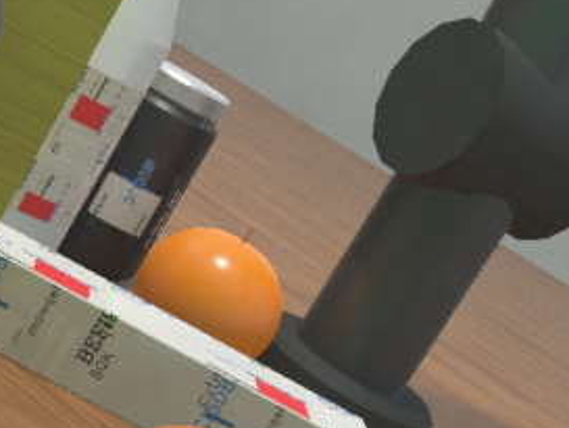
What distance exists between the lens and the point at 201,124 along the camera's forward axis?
683 mm

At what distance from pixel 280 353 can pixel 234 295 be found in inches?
2.48

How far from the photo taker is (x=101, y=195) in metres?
0.677

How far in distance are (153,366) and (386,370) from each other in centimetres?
18.6

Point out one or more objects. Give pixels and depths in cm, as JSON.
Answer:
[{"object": "box", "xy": [155, 366], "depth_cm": 50.3}, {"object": "jar", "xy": [144, 176], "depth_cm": 67.6}]

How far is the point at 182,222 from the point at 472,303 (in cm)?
71.3

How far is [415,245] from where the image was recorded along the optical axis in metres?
0.640

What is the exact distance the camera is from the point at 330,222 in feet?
5.173

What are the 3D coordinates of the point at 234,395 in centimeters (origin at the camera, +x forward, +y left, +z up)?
(51.0, 2.1, -7.6)

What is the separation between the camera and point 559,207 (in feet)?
2.136

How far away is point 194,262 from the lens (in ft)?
1.950

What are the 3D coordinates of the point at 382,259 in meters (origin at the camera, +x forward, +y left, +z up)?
(0.647, -0.051, -0.024)

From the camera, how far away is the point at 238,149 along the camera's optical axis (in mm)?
1778

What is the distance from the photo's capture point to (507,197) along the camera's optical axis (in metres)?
0.639
